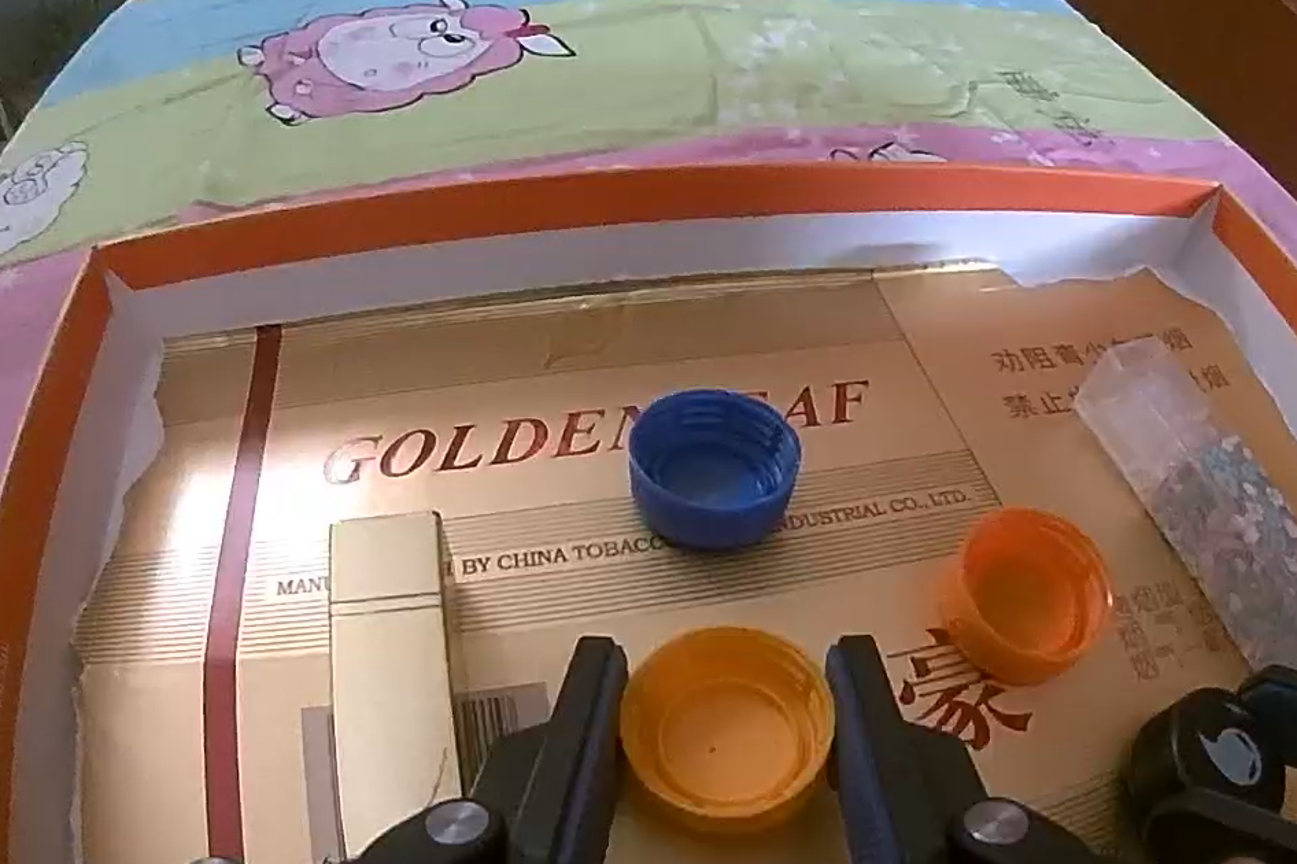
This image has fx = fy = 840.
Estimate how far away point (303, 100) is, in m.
0.25
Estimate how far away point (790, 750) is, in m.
0.12
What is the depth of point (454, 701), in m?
0.11
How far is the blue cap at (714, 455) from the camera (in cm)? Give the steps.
Actual size ~ 3.1 cm
Endpoints: (714, 388), (714, 552)
Apparent size = 552 - 388 = 164 px
Distance from the camera = focal length * actual size / apparent size = 840 * 3.1 / 164 = 15.9 cm
